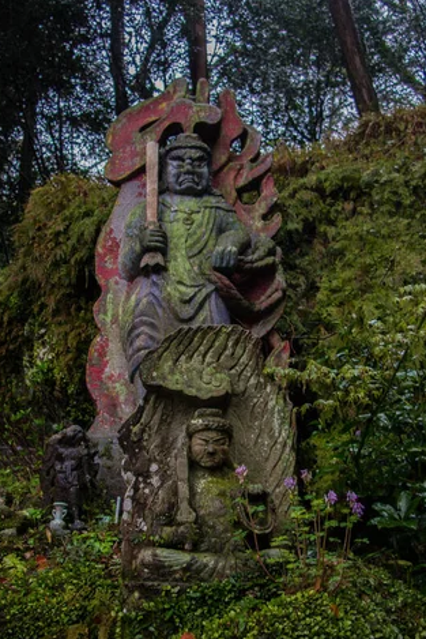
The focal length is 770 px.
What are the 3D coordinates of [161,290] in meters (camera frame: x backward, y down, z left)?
(-5.68, -0.21, 0.38)

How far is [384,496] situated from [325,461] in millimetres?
979

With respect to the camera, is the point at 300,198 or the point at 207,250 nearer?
the point at 207,250

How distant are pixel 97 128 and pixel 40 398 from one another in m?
5.84

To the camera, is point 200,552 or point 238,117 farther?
point 238,117

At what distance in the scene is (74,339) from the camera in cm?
753

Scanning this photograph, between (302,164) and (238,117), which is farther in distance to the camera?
(302,164)

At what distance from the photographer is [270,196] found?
6686 millimetres

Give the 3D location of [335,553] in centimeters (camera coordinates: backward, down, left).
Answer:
(-348, 107, -56)

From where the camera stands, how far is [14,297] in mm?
8411

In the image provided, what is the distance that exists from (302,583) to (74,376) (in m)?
4.65

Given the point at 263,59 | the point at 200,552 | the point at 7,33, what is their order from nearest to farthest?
the point at 200,552
the point at 7,33
the point at 263,59

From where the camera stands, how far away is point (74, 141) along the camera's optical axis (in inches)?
481

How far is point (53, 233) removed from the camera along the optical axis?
824cm

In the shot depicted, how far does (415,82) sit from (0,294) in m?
7.38

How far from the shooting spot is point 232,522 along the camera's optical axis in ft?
12.0

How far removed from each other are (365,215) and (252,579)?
5.27 metres

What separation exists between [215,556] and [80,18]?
1008 centimetres

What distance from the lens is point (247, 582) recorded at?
340cm

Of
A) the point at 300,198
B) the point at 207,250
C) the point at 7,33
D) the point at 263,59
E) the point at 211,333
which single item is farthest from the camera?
the point at 263,59

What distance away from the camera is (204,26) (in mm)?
12397

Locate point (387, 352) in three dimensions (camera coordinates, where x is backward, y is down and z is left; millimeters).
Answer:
(-3918, 167, -892)

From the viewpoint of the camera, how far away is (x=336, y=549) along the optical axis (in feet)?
12.7
